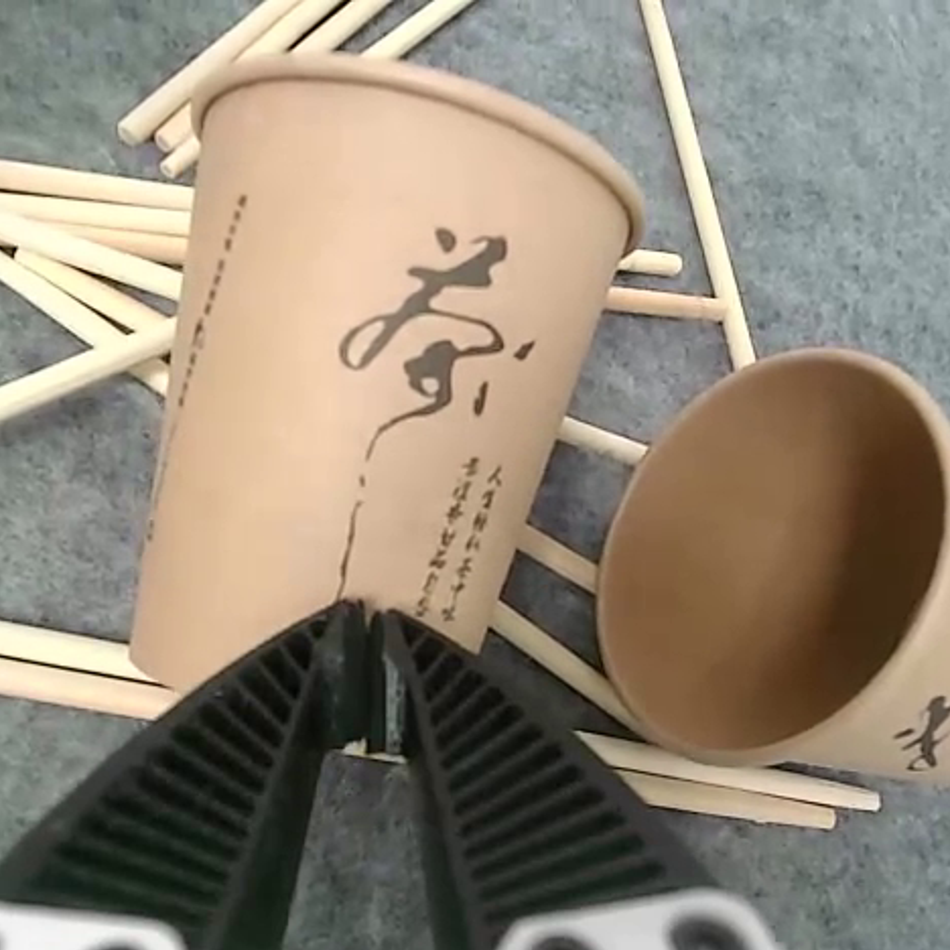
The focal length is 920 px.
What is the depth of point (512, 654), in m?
0.18
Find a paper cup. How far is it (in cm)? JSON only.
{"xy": [831, 593], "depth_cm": 19.0}
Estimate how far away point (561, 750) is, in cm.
9.6
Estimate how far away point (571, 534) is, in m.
0.20
